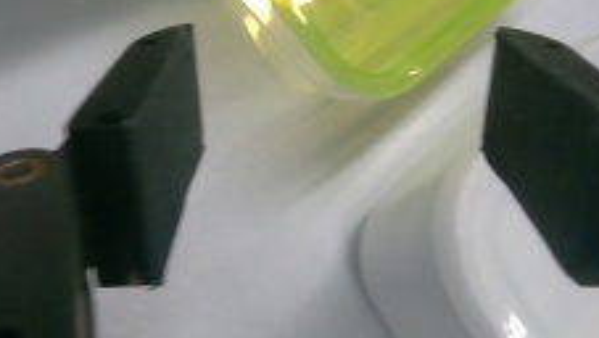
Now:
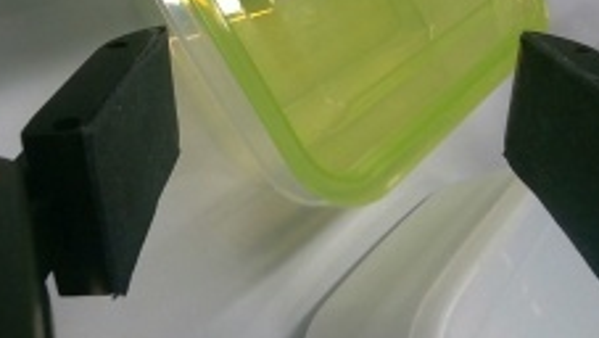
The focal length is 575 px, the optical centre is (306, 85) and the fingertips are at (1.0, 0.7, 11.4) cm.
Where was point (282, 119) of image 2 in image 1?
[325, 45]
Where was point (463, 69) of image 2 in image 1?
out of view
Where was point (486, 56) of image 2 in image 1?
out of view
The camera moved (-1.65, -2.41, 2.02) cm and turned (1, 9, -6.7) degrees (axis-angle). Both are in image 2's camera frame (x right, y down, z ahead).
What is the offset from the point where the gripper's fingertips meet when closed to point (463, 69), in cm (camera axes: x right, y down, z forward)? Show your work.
In image 1: out of view, so can't triangulate
Depth by eye ≈ 19.5 cm
Right of the camera = (x − centre x) × depth ÷ focal length = (463 − 306) × 19.5 ÷ 575 = 5.3 cm
Down from the camera = (y − centre y) × depth ÷ focal length = (69 − 85) × 19.5 ÷ 575 = -0.5 cm
From the fingertips = (right, down, depth) − fingertips = (5.3, -0.5, 19.5) − (1.0, 0.7, 11.4) = (4.3, -1.2, 8.1) cm
Between the fingers? no
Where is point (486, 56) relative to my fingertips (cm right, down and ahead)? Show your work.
In image 1: out of view, so can't triangulate
Depth by eye ≈ 20.4 cm
Right of the camera = (x − centre x) × depth ÷ focal length = (486 − 306) × 20.4 ÷ 575 = 6.4 cm
Down from the camera = (y − centre y) × depth ÷ focal length = (56 − 85) × 20.4 ÷ 575 = -1.0 cm
From the fingertips = (right, down, depth) − fingertips = (6.4, -1.0, 20.4) − (1.0, 0.7, 11.4) = (5.4, -1.7, 9.0) cm
Between the fingers? no
